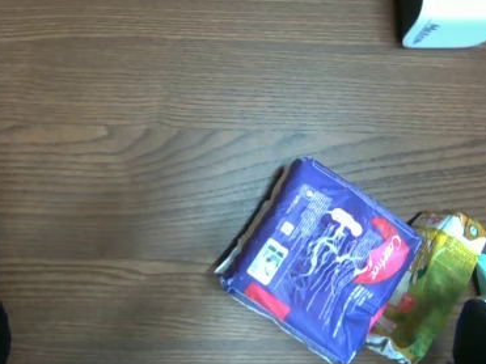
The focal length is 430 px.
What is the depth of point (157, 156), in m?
0.402
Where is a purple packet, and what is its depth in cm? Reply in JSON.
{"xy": [320, 258], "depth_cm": 34.1}
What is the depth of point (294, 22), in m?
0.426
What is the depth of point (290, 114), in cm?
41.5
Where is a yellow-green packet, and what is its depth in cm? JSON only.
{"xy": [408, 327], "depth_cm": 35.1}
